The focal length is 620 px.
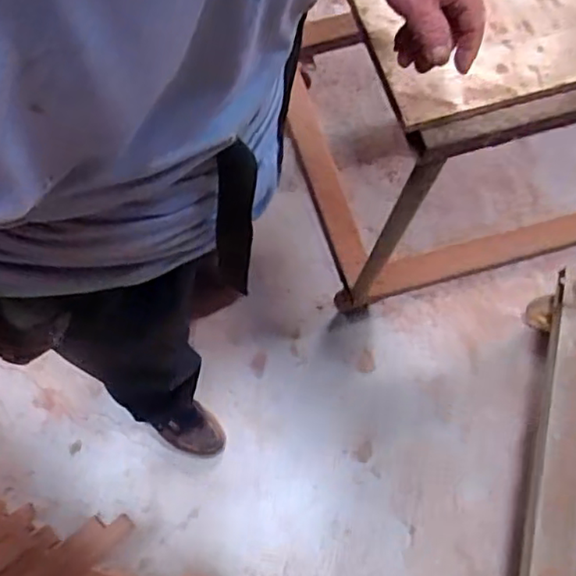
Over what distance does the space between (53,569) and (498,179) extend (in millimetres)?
1243

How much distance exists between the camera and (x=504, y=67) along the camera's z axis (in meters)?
0.72

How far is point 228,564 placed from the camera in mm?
1190

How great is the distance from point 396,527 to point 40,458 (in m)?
0.73

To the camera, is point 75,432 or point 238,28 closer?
point 238,28

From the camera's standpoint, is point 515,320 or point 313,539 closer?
point 313,539

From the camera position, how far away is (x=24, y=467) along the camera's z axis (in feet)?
3.91

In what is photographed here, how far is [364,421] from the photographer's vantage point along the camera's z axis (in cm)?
130.1

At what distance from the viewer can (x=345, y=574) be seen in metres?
1.20

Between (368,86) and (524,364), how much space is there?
731 millimetres

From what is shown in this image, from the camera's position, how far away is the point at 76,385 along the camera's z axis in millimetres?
1284

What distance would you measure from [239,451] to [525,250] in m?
0.70

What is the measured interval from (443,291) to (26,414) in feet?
3.06

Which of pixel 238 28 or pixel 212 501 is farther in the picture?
pixel 212 501

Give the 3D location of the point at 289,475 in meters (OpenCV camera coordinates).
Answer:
(0.002, 0.393, 1.271)

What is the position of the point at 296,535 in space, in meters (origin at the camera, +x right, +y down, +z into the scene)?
(0.016, 0.504, 1.230)

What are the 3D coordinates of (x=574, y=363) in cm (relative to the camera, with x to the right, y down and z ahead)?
(50.9, 13.9, 115.3)

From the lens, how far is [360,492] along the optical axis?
4.112 ft

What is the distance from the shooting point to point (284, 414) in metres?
1.31

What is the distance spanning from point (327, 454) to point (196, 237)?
0.90m

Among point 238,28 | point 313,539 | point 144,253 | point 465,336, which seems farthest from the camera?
point 465,336

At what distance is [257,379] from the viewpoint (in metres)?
1.33

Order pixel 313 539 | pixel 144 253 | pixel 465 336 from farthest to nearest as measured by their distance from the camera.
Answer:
pixel 465 336 → pixel 313 539 → pixel 144 253
